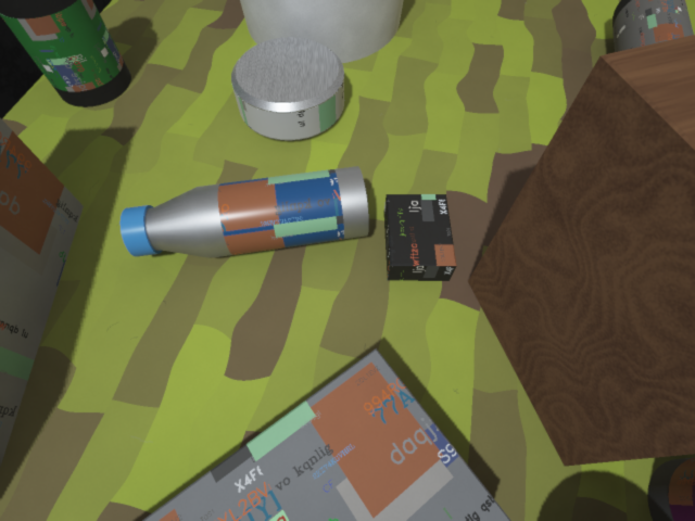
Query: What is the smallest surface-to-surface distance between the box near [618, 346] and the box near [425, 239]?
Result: 11mm
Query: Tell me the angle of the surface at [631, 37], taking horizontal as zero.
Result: 66°
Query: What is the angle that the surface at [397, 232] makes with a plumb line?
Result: 90°
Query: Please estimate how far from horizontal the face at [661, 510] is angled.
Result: 90°
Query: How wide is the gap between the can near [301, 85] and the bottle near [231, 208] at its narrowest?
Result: 57mm
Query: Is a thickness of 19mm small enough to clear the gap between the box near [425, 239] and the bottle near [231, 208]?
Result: No
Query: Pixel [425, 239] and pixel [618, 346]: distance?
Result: 120mm
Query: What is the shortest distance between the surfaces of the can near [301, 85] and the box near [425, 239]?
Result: 85mm
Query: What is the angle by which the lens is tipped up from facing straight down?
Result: 29°
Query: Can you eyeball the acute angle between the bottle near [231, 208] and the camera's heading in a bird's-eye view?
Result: 80°
